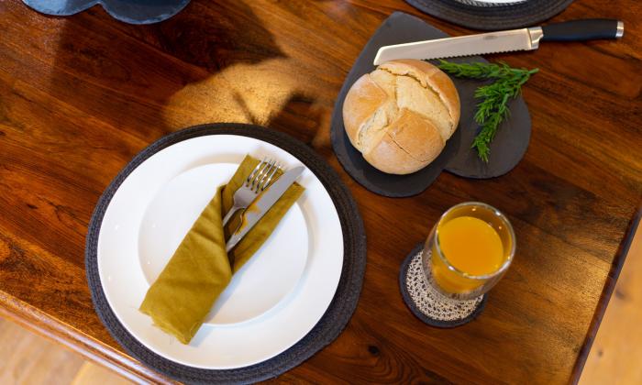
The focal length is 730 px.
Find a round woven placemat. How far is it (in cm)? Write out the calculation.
Location: (316, 333)
Edge pixels: (94, 300), (363, 236)
Span in the image = √((363 - 94)² + (300 - 236)²) = 277 px
True span ≈ 31.9 cm
Distance from the camera = focal length · true span / span in the image = 730 · 31.9 / 277 = 84.1 cm
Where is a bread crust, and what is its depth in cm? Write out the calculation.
Location: (402, 115)
Edge pixels: (357, 148), (449, 78)
Span in the image = √((449 - 357)² + (148 - 78)²) = 116 px
True span ≈ 13.1 cm
Distance from the camera = focal length · true span / span in the image = 730 · 13.1 / 116 = 82.4 cm
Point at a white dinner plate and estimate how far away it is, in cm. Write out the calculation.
Location: (253, 289)
Edge pixels: (110, 203), (326, 307)
Span in the image = √((326 - 110)² + (307 - 203)²) = 240 px
True span ≈ 27.0 cm
Distance from the camera = focal length · true span / span in the image = 730 · 27.0 / 240 = 82.1 cm
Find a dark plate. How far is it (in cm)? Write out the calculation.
Location: (454, 146)
Edge pixels: (346, 82), (516, 164)
Span in the image = √((516 - 346)² + (164 - 82)²) = 189 px
True span ≈ 23.0 cm
Distance from the camera = focal length · true span / span in the image = 730 · 23.0 / 189 = 88.8 cm
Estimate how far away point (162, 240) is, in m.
0.819
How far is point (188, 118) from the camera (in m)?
0.902
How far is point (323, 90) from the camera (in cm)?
91.2
